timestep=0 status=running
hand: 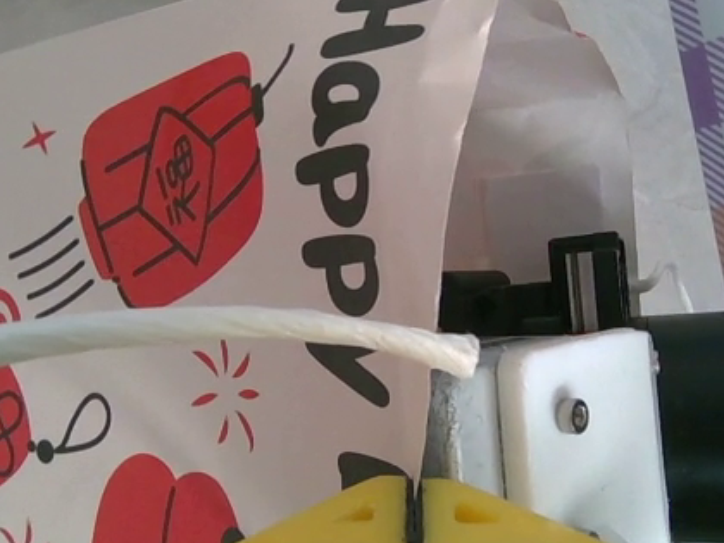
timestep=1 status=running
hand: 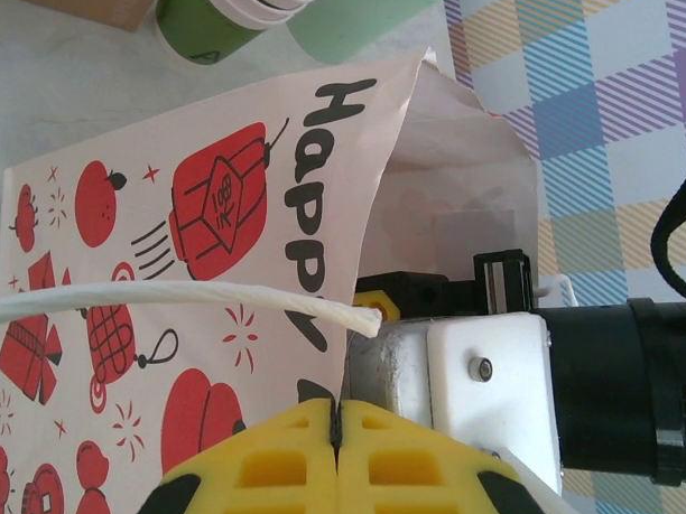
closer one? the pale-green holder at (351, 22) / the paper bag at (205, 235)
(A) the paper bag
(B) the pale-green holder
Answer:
(A) the paper bag
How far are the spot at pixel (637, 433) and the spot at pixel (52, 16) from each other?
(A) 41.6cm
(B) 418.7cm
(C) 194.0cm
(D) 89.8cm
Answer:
(A) 41.6cm
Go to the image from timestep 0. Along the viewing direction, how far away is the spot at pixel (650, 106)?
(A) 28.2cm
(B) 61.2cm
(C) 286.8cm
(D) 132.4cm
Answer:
(B) 61.2cm
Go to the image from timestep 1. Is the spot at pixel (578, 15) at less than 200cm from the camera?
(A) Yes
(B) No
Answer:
(A) Yes
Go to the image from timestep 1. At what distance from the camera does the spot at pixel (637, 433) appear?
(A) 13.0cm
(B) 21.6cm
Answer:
(A) 13.0cm
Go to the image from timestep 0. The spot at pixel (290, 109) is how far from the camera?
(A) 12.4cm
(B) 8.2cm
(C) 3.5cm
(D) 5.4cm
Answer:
(A) 12.4cm
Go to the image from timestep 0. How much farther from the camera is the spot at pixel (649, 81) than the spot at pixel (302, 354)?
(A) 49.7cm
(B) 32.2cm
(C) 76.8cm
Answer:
(A) 49.7cm
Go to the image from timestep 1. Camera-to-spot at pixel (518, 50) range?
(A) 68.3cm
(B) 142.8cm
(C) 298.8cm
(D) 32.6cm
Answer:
(A) 68.3cm
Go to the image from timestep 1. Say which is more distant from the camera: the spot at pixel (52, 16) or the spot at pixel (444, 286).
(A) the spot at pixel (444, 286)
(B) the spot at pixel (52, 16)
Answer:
(B) the spot at pixel (52, 16)
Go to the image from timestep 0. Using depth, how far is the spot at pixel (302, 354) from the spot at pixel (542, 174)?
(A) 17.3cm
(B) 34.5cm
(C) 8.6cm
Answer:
(C) 8.6cm
